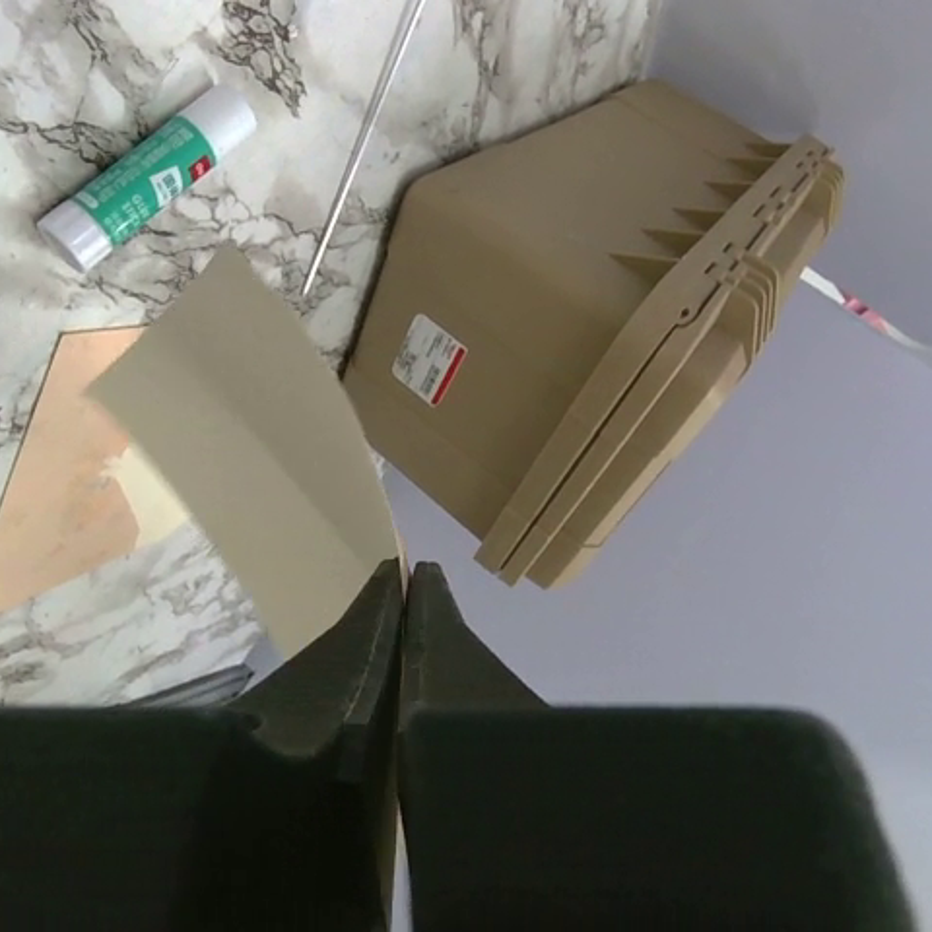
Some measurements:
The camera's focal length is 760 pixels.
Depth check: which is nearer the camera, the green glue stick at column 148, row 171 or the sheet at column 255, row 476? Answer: The sheet
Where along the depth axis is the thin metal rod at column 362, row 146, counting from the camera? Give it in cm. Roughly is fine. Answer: 37 cm
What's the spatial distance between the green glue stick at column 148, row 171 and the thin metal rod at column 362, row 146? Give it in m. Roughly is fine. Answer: 0.15 m
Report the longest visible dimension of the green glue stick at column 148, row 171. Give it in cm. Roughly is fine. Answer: 8 cm
